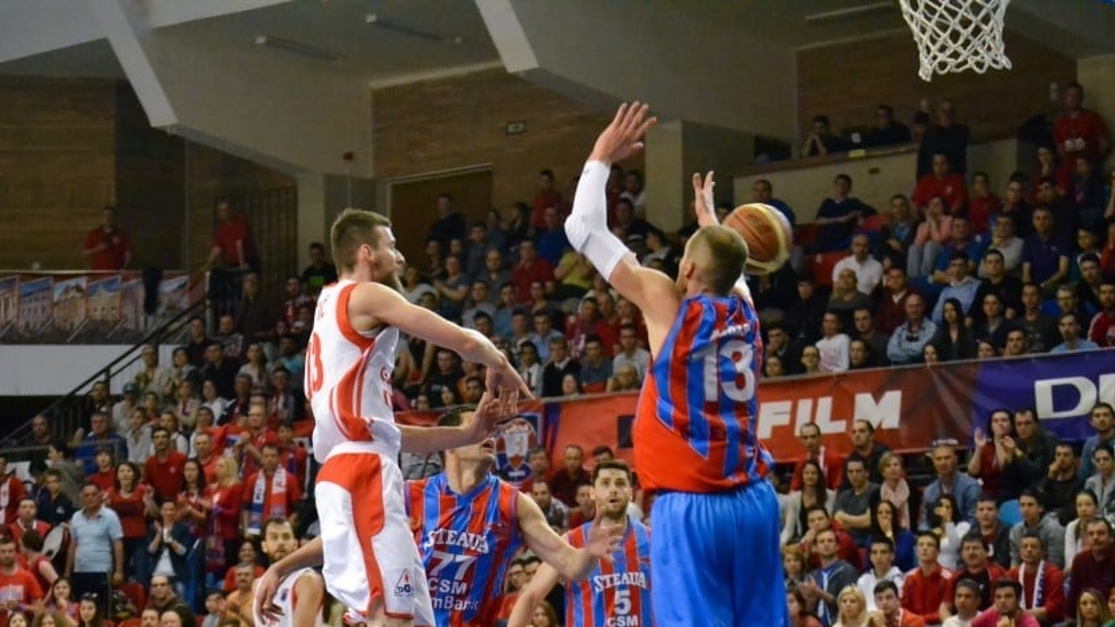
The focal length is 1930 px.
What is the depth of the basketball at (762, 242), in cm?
774.2
